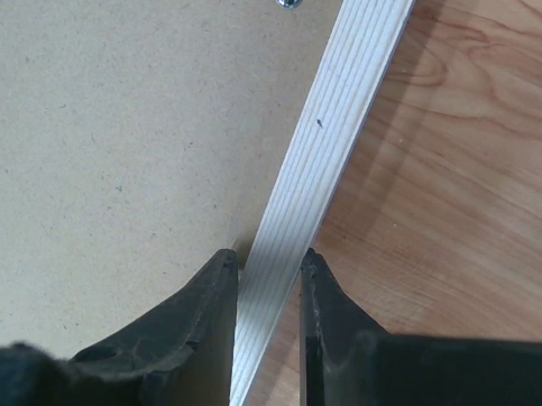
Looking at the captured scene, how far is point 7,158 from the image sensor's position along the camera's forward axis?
176 mm

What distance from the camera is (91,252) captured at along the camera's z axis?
0.588ft

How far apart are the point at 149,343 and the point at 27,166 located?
12.3cm

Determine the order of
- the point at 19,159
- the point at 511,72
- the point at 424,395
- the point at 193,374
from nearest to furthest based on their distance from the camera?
1. the point at 424,395
2. the point at 193,374
3. the point at 511,72
4. the point at 19,159

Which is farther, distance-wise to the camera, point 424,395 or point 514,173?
point 514,173

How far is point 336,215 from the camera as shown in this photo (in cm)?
15.2

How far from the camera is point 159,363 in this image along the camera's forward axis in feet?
0.22

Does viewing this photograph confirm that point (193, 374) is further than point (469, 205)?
No

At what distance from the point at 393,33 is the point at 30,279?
0.528ft

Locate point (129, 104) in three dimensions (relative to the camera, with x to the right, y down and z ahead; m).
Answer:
(-0.046, -0.032, 0.158)

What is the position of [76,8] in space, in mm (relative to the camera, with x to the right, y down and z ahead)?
(-61, -61, 153)

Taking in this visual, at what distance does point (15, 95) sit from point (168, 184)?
0.06m

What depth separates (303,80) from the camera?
0.14 meters

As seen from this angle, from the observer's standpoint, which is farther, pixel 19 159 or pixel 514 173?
pixel 19 159

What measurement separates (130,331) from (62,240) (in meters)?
0.11

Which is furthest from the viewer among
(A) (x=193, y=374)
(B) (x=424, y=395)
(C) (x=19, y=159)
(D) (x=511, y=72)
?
(C) (x=19, y=159)

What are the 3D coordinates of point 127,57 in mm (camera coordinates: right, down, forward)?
(-45, -46, 153)

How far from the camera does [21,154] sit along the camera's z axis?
17.4 cm

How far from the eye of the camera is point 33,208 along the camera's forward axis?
0.18 metres

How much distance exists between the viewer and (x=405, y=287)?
152 mm

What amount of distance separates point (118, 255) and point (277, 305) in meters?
0.06

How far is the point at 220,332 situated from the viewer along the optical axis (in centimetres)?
11.6
